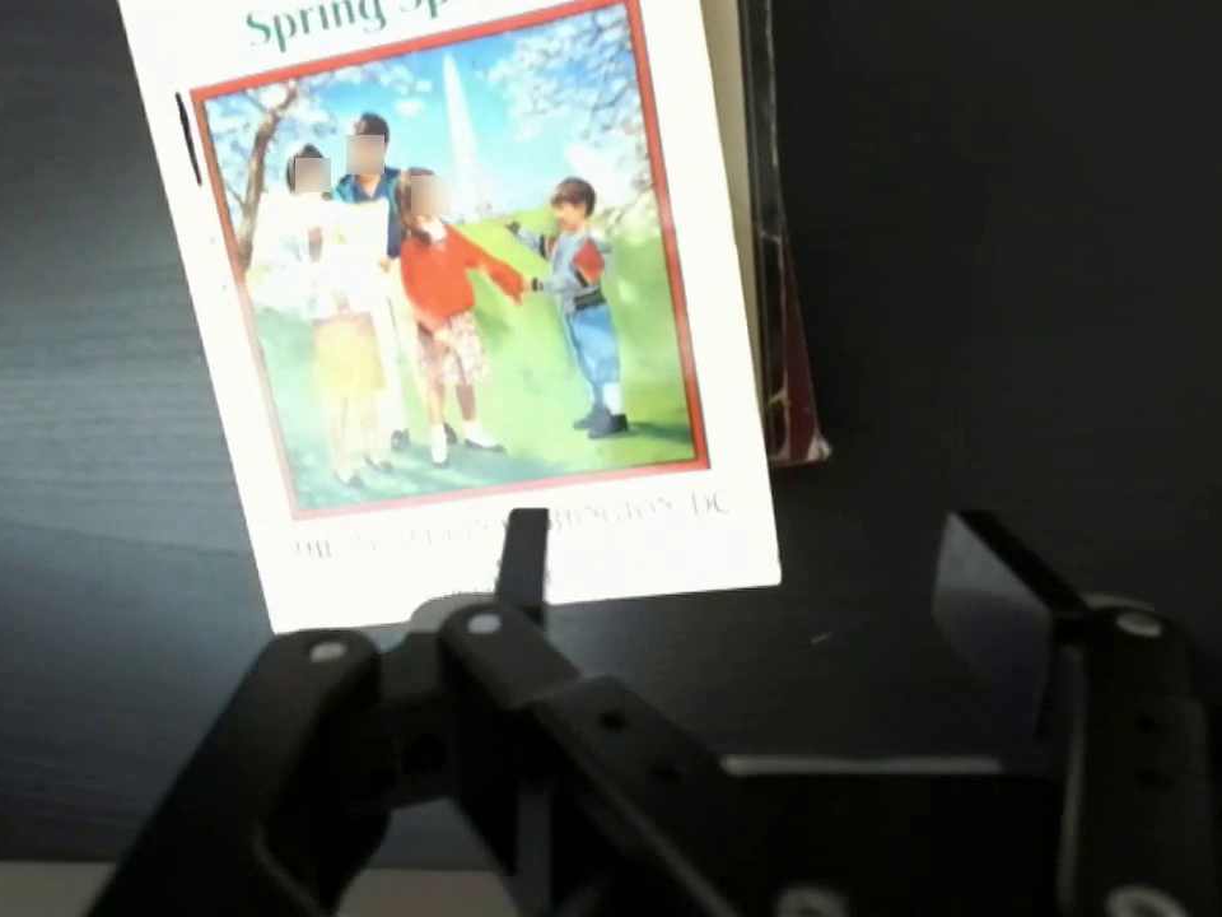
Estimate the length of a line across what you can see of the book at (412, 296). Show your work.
Physical size ~ 14.2 cm
Edges: (199, 326), (738, 252)
Apparent size = sqrt((738 - 199)**2 + (326 - 252)**2) = 544 px
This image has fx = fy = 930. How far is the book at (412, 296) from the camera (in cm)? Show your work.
Depth = focal length * physical size / apparent size = 930 * 14.2 / 544 = 24.3 cm
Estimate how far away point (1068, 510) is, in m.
0.265
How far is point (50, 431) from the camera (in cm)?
28.5
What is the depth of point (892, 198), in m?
0.248
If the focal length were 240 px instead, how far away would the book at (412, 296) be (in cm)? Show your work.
Depth = focal length * physical size / apparent size = 240 * 14.2 / 544 = 6.3 cm
